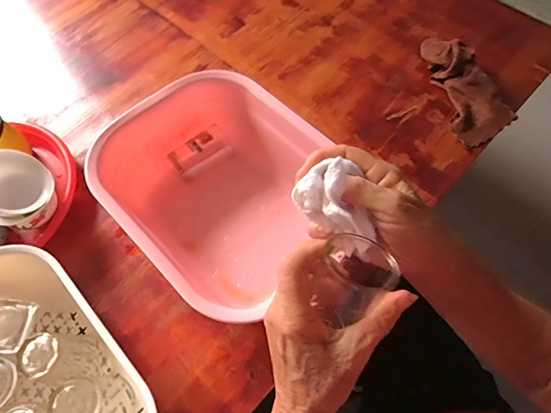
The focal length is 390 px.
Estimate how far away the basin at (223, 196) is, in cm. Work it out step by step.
Opposite edges: (88, 148), (274, 291)
True span ~ 29.0 cm
Apparent span = sqrt((274 - 88)**2 + (291 - 148)**2) = 235 px
Distance from the camera = focal length * true span / apparent span = 390 * 29.0 / 235 = 48.1 cm
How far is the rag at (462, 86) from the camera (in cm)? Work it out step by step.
Opposite edges: (428, 38), (493, 138)
True span ~ 18.9 cm
Apparent span = sqrt((493 - 428)**2 + (138 - 38)**2) = 119 px
Distance from the camera = focal length * true span / apparent span = 390 * 18.9 / 119 = 61.9 cm
